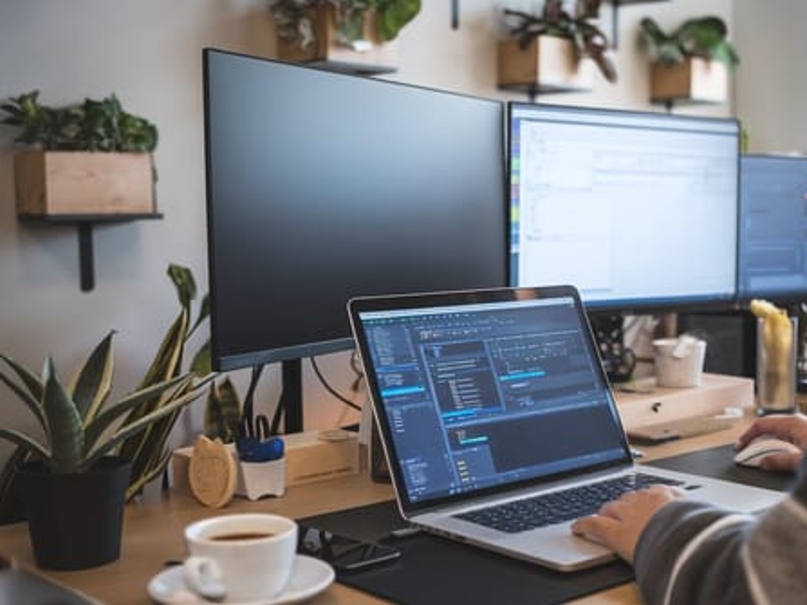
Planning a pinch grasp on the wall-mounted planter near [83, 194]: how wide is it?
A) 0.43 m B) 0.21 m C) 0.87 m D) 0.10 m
B
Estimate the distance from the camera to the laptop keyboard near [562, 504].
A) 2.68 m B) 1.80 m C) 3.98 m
B
